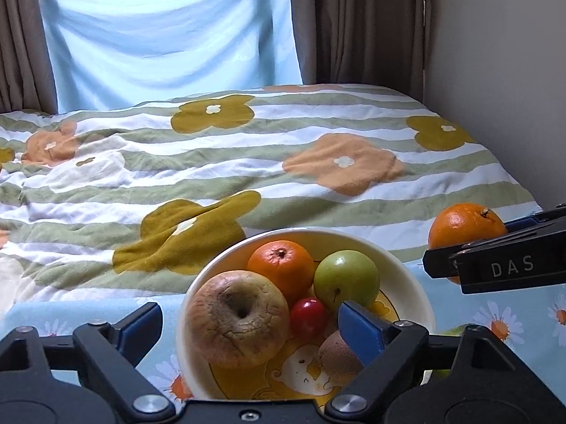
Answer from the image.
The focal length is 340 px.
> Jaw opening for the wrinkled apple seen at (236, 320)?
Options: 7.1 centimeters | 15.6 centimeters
7.1 centimeters
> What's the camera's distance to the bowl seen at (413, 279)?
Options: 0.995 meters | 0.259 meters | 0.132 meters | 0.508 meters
0.259 meters
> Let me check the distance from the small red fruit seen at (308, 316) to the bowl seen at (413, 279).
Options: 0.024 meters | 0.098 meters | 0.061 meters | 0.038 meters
0.098 meters
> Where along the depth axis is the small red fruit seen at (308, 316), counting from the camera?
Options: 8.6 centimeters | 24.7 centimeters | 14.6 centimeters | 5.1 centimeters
24.7 centimeters
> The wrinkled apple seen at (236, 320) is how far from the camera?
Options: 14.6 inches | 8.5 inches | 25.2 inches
8.5 inches
